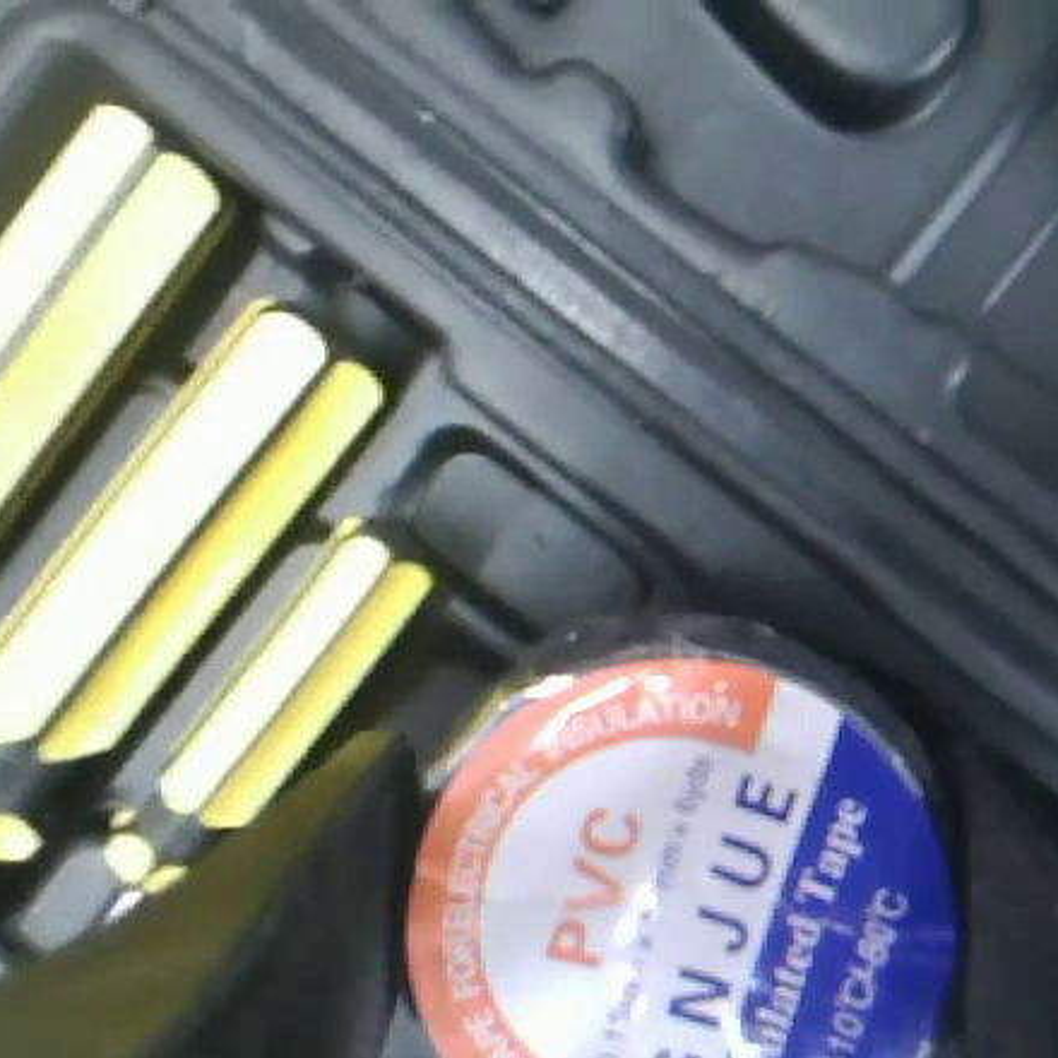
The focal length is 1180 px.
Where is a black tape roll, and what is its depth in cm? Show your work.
Pixel: (667, 902)
Opposite edges: (409, 899), (955, 899)
Apparent span = 955 − 409 = 546 px
True span ≈ 5.0 cm
Distance from the camera = focal length × true span ÷ apparent span = 1180 × 5.0 ÷ 546 = 10.8 cm
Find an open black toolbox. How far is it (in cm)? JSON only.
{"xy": [1030, 313], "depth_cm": 15.3}
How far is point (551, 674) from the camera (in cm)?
10.6
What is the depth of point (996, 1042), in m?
0.10
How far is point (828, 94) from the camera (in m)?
0.14
